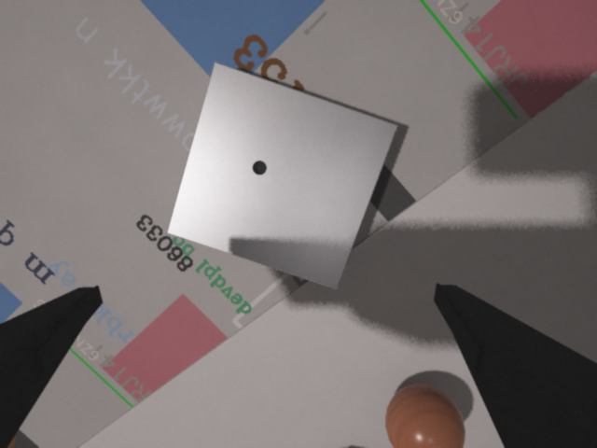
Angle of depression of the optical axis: 80°
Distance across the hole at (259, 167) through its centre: 0.7 cm
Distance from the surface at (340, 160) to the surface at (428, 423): 13.3 cm
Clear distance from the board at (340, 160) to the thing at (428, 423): 6.7 cm
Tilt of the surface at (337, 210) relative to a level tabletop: 0°
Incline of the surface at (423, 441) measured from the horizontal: 23°
